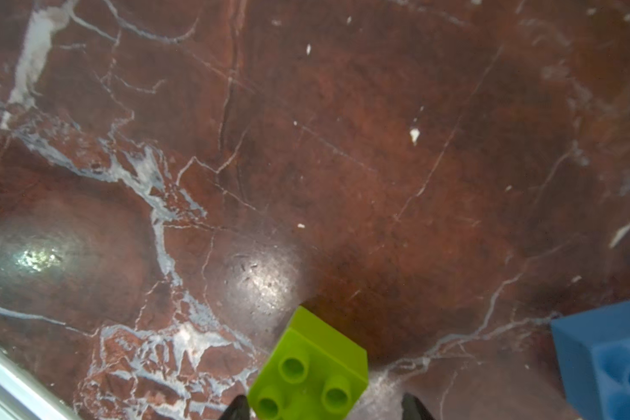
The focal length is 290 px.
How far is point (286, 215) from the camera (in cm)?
10.7
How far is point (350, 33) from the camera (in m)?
0.10
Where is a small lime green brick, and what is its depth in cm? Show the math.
Location: (311, 383)
Opposite edges: (271, 355), (350, 410)
Span in pixels = sqrt((350 - 271)^2 + (410 - 355)^2) = 96 px
Real span ≈ 3.0 cm
Depth = focal length * real span / span in pixels = 290 * 3.0 / 96 = 9.1 cm
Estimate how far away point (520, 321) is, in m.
0.10
